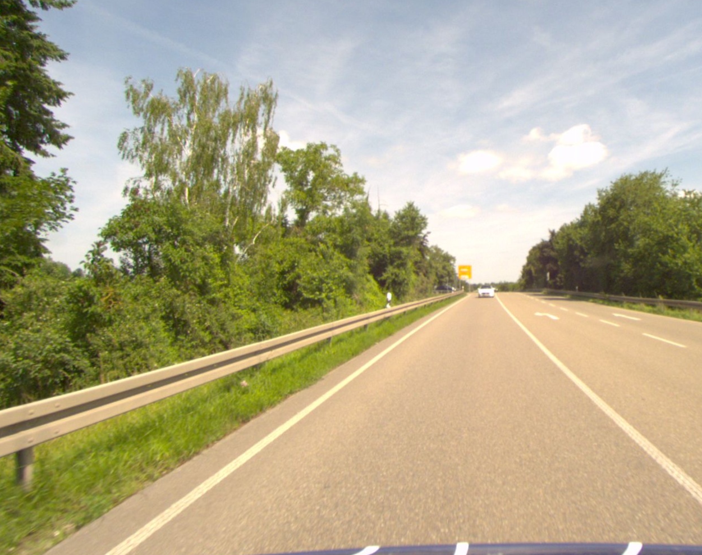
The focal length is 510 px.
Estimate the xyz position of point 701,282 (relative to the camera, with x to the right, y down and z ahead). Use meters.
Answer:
(21.40, 0.31, 27.39)

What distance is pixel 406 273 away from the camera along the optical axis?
42.3 meters

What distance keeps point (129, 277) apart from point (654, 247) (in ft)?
114

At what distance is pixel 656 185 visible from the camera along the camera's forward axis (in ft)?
134

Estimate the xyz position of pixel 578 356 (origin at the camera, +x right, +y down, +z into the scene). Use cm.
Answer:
(496, 172, 1028)

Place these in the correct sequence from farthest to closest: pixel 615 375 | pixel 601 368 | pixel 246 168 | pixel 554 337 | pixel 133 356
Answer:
1. pixel 246 168
2. pixel 554 337
3. pixel 133 356
4. pixel 601 368
5. pixel 615 375

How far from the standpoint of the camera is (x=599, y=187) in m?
45.7

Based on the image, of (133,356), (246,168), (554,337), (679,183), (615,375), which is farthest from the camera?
(679,183)

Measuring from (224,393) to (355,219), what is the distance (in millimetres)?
22453

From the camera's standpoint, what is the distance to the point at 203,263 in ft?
47.7

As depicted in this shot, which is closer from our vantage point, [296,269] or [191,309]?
[191,309]

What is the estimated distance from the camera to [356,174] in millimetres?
37345

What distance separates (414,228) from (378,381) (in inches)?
1410

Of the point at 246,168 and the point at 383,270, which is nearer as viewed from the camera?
the point at 246,168

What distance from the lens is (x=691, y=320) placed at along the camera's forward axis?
1927 centimetres

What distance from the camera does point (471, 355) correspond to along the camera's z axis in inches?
457

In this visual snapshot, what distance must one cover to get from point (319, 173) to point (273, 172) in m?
8.88

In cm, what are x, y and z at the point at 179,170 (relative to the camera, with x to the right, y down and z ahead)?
(-675, -441, 2352)

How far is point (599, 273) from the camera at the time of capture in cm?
5146

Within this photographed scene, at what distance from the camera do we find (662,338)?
12.8m

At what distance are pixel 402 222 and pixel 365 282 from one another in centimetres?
1065

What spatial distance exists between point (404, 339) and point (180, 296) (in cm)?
637

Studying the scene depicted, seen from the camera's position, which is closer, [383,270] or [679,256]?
[679,256]
